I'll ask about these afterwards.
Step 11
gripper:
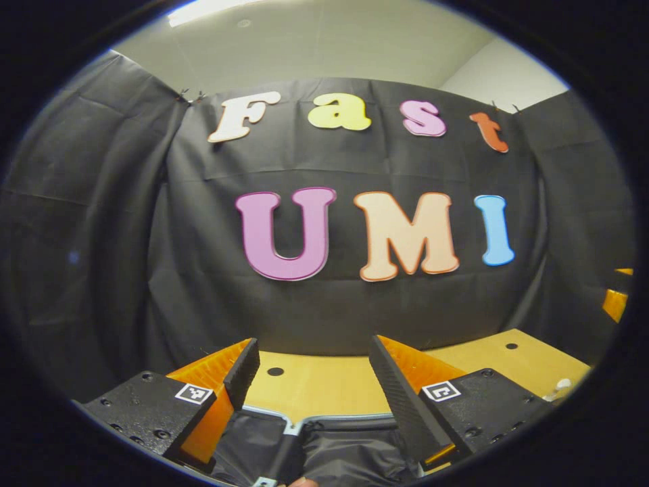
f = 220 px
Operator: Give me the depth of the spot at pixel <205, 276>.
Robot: About 647 mm.
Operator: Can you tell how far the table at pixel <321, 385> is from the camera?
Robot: About 476 mm.
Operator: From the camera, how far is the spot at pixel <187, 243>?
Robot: About 649 mm.
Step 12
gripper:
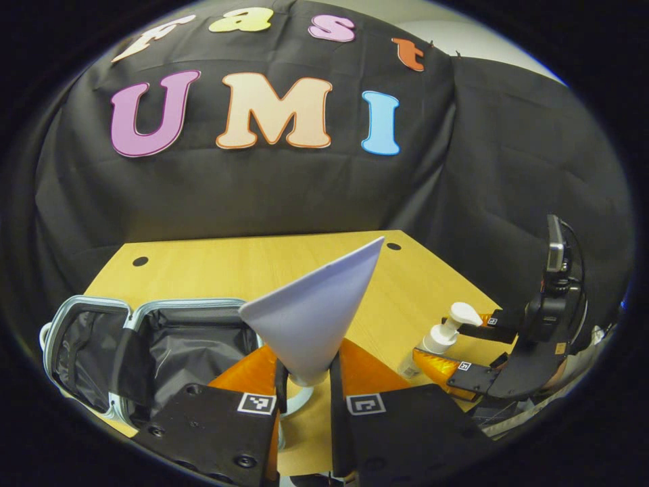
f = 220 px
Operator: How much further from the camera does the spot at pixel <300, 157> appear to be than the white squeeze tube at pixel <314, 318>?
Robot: About 528 mm.
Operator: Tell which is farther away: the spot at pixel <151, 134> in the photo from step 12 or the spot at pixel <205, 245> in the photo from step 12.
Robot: The spot at pixel <205, 245> in the photo from step 12.
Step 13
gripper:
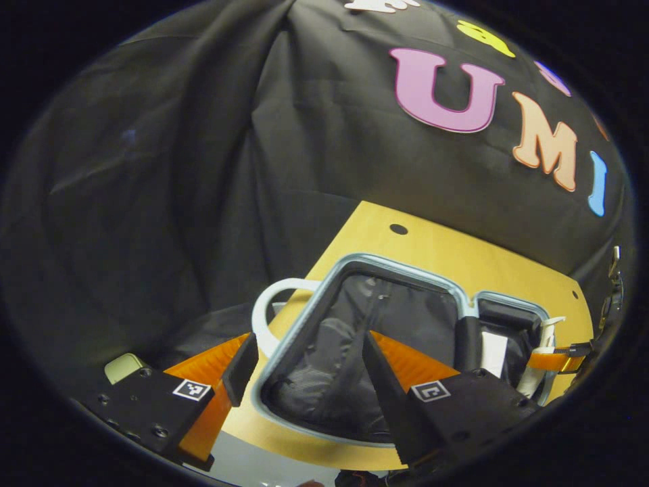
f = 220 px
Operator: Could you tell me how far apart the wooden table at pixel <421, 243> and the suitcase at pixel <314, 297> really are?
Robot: About 393 mm.
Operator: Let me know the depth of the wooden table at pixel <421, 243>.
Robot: About 540 mm.
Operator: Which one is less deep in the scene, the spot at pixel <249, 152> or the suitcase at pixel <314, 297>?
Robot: The suitcase at pixel <314, 297>.
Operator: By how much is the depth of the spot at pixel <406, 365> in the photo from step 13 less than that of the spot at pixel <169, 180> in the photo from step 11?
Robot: 557 mm.
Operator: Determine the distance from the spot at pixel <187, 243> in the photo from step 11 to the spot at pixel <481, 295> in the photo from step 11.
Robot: About 1066 mm.
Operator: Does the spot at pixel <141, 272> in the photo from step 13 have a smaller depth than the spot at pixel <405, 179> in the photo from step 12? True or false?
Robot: True.
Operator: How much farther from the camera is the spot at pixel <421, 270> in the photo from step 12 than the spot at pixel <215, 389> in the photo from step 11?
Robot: 518 mm.
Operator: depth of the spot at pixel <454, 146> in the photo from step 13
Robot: About 476 mm.
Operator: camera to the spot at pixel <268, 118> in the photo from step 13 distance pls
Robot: About 557 mm.
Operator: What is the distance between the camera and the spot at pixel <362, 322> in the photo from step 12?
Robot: About 393 mm.
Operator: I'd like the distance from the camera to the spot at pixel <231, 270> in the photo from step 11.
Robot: About 643 mm.
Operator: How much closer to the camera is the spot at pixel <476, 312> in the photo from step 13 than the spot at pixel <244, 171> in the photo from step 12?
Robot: 307 mm.
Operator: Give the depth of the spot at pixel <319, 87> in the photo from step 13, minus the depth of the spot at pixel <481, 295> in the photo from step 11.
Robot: -123 mm.
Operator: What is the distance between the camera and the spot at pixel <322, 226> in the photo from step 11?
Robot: About 622 mm.
